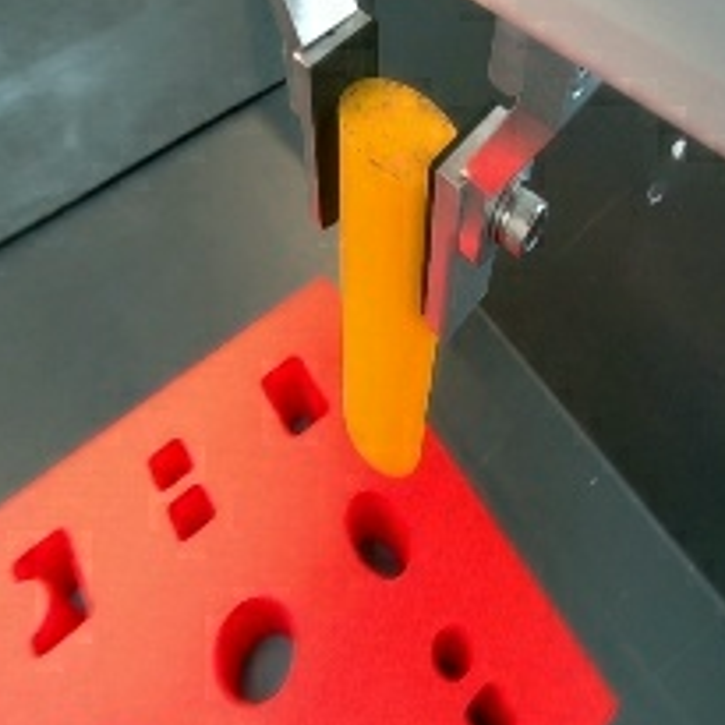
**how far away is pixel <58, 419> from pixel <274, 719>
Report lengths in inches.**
9 in.

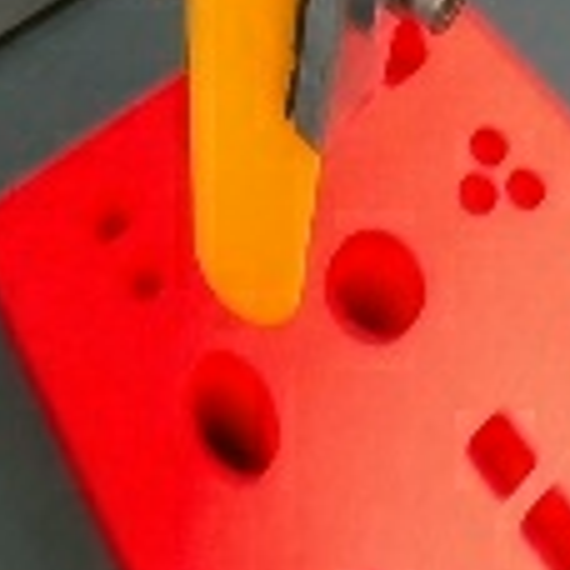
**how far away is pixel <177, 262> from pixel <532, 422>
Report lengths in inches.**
5 in.

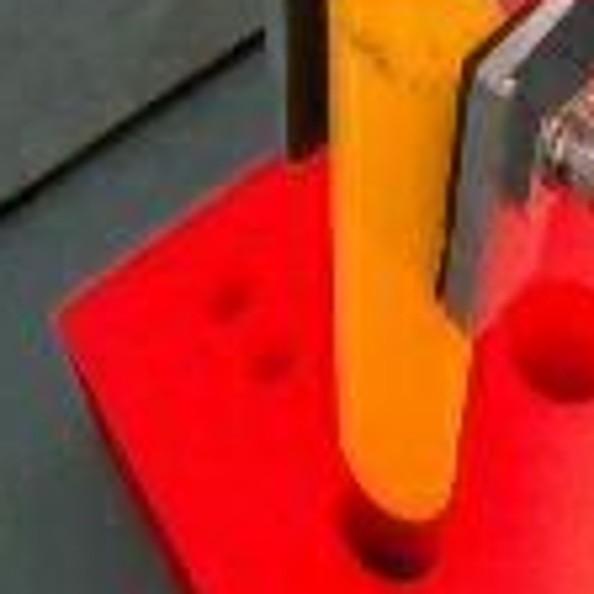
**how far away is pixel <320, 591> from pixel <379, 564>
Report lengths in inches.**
2 in.

